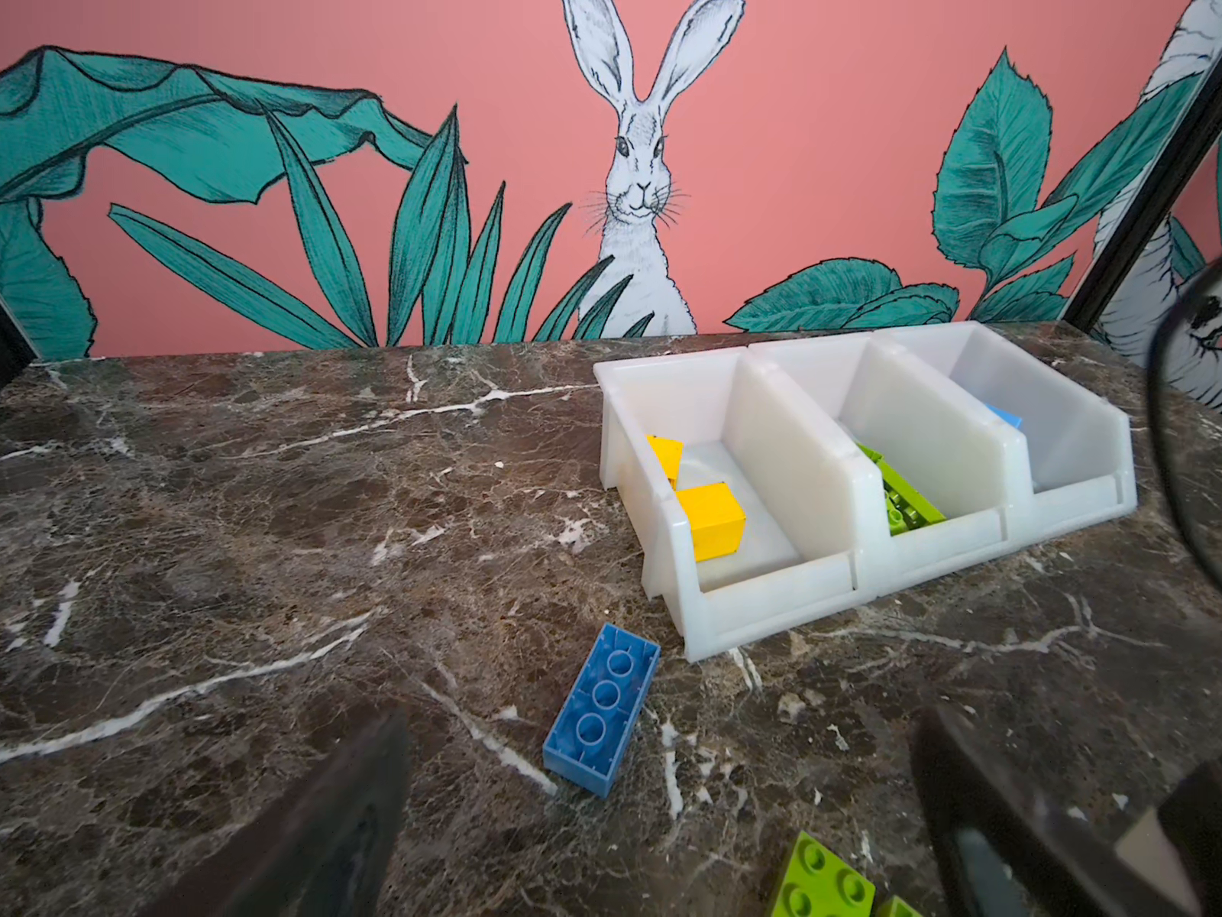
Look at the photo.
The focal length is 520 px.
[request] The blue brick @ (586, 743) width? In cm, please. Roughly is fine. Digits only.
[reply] 3
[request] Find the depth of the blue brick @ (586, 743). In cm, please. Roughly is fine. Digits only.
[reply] 23
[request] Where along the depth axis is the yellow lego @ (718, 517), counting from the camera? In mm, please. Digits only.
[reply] 319
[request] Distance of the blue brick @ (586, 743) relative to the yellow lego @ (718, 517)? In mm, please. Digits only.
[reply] 140
